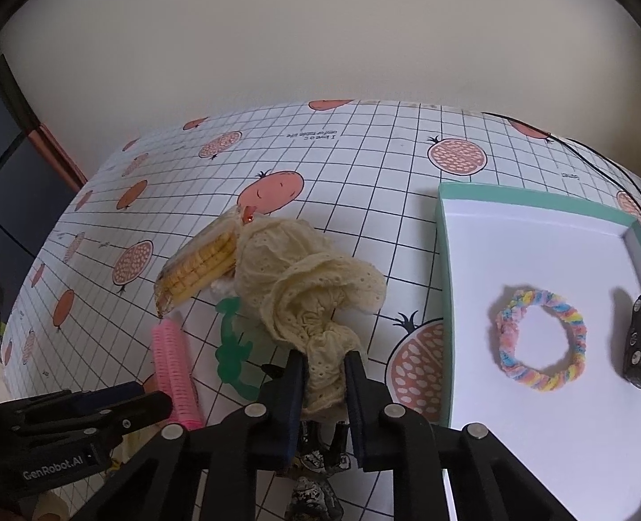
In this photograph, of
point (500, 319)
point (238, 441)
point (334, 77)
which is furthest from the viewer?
point (334, 77)

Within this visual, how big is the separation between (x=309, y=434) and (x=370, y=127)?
31.8 centimetres

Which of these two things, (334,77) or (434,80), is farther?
(334,77)

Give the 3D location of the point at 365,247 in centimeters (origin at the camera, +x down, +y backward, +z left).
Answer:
(-1.0, -20.3, -3.4)

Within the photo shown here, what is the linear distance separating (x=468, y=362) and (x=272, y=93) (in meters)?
0.51

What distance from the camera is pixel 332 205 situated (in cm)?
23.7

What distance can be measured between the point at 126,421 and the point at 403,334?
17.2cm

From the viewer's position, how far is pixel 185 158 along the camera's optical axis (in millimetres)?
379

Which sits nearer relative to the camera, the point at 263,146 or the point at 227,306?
the point at 227,306

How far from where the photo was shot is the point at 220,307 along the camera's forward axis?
166 mm

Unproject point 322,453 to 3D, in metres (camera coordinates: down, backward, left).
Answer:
(0.092, -0.107, -0.001)

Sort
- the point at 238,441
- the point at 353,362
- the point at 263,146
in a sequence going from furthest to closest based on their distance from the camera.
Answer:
the point at 263,146 → the point at 353,362 → the point at 238,441

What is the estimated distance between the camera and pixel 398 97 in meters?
0.38

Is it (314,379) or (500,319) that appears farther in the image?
(500,319)

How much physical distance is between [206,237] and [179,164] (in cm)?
28.4

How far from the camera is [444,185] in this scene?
181 millimetres

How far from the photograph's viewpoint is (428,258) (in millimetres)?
186

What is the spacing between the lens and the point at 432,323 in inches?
6.28

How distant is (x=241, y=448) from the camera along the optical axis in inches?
2.22

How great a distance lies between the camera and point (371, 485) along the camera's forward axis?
0.11 metres

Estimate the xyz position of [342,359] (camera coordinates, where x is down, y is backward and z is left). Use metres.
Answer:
(0.042, -0.110, -0.009)

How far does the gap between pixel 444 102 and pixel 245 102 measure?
1.201 feet

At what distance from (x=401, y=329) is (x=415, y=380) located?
34 millimetres
